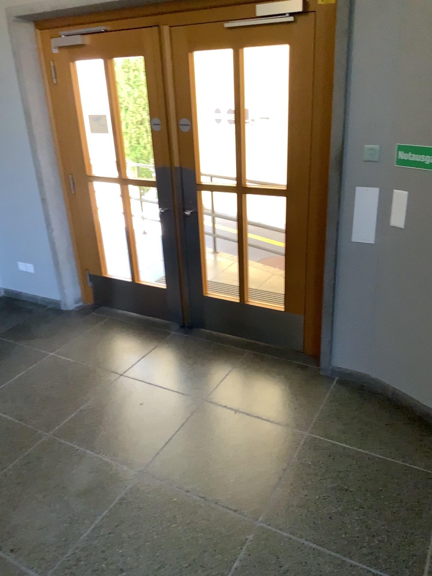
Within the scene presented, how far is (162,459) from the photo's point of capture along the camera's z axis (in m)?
2.65

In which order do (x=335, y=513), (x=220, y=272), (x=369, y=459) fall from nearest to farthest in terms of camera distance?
(x=335, y=513)
(x=369, y=459)
(x=220, y=272)

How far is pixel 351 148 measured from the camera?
8.92 ft

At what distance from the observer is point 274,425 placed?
287cm

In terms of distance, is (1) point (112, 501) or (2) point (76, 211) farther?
(2) point (76, 211)

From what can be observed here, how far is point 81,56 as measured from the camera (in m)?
3.59

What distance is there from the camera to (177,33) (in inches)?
124

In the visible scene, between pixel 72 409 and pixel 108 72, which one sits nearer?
pixel 72 409

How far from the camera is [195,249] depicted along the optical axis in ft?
12.4

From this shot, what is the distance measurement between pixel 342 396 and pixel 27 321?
280 cm

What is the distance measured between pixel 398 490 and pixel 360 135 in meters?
1.87

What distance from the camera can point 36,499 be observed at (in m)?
2.44

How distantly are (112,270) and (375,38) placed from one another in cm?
280

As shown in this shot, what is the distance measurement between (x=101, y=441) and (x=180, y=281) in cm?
152

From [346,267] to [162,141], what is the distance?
1.61 m

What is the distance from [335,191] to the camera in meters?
3.00

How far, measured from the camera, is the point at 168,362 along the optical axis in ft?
11.7

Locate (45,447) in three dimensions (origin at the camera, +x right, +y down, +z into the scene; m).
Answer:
(-0.99, 0.96, 2.78)

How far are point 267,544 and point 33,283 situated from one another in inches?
133

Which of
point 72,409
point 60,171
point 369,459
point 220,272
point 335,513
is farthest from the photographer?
point 220,272

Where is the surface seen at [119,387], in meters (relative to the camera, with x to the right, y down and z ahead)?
(-0.66, 0.72, 3.30)

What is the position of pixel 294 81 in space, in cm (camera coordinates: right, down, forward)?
(48, -121, 289)

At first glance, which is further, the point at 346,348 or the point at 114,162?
the point at 114,162
